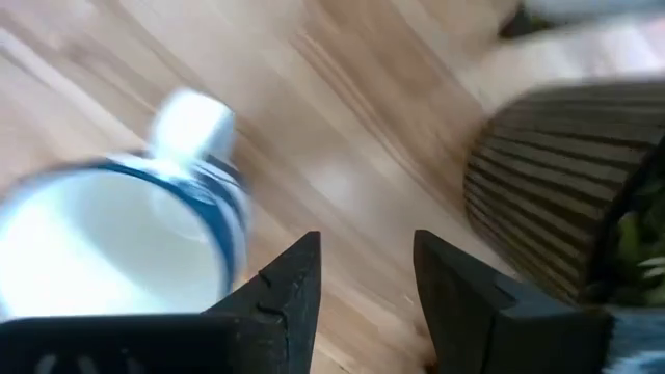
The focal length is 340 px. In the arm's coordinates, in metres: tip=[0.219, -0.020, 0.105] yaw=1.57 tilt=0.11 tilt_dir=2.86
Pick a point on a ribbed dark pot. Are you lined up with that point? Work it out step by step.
Ribbed dark pot: pixel (564, 152)
Where the gripper would land: (349, 171)
Gap right in the image ≈ 0.092 m
Gap up in the image ≈ 0.024 m
Image right, in the arm's axes = (cos(yaw), sin(yaw)) = (cos(1.57), sin(1.57)) = (0.001, 1.000)
Image up, in the arm's axes = (-sin(yaw), cos(yaw)) = (-1.000, 0.001)
Move = gap right × image right + gap up × image up = 0.092 × (0.001, 1.000) + 0.024 × (-1.000, 0.001) = (-0.024, 0.092) m
Target = tip + move = (0.219, -0.020) + (-0.024, 0.092) = (0.195, 0.072) m
Length of the move = √((-0.024)² + 0.092²) = 0.095 m
Lined up (within 0.02 m)? 0.095 ≥ 0.02, so no
